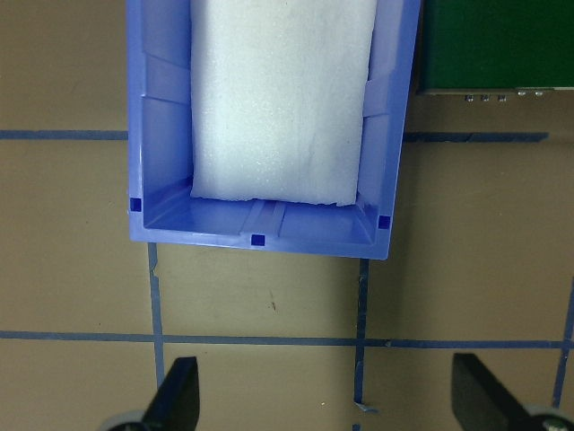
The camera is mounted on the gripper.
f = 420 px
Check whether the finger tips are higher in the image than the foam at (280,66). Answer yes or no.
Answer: No
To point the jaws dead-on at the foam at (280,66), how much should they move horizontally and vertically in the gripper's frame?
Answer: Left: 0.9 inches, up: 6.7 inches
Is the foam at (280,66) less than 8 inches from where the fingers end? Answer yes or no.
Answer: No
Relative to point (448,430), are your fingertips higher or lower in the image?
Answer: Higher
